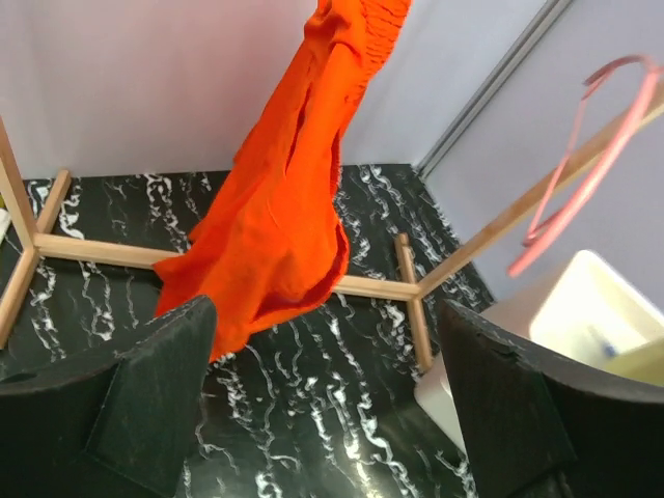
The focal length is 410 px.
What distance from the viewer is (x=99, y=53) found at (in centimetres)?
47.9

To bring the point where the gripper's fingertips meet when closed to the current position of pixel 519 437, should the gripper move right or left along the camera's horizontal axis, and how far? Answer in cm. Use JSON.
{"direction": "right", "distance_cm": 4.2}

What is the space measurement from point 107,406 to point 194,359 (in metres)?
0.048

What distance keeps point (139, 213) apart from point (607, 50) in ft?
2.646

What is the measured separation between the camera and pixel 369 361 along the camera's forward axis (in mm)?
653

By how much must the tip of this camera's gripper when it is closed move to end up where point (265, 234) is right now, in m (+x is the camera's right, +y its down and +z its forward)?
(-0.039, -0.030, 0.095)

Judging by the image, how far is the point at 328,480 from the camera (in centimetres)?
53.1

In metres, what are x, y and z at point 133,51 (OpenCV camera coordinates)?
(-0.246, -0.248, 0.492)

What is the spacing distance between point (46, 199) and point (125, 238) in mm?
124

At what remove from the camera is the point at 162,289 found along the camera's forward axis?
1.817 feet

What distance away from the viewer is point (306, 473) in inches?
20.73

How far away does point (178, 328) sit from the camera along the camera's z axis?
0.111m

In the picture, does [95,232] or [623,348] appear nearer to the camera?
[623,348]

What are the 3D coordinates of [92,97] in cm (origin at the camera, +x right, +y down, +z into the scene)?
(-31.5, -20.4, 52.3)

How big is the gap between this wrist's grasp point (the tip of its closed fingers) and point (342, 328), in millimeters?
529

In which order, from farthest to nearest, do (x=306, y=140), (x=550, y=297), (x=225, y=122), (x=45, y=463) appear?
(x=225, y=122) → (x=550, y=297) → (x=306, y=140) → (x=45, y=463)

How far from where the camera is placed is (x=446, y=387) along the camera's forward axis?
588 millimetres

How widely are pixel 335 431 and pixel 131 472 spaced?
1.736 feet

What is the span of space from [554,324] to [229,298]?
0.404m

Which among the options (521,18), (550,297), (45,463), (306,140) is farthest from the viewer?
(521,18)

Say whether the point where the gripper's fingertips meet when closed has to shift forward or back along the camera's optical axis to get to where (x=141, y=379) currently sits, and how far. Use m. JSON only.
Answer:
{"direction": "back", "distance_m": 0.060}

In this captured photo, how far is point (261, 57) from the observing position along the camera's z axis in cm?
57.4

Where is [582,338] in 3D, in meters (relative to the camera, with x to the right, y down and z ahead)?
(0.316, 0.109, 0.507)

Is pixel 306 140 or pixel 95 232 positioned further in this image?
pixel 95 232

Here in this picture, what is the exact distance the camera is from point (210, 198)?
70.5cm

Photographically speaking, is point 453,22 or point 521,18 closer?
point 453,22

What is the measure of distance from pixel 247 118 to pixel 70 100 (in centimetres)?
24.9
